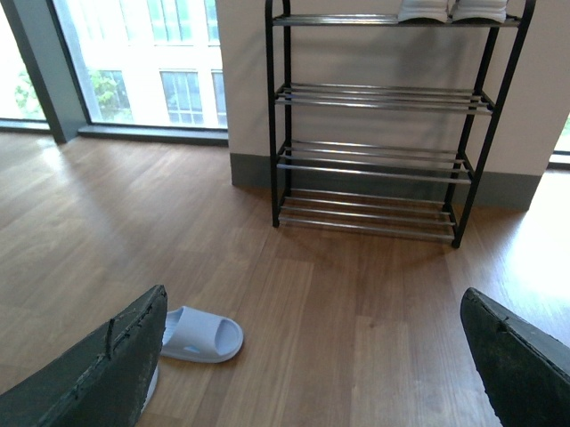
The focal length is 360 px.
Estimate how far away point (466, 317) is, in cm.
9.7
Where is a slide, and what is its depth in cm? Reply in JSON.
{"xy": [200, 334], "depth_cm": 66.6}
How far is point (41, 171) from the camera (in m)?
1.355
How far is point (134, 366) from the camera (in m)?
0.080
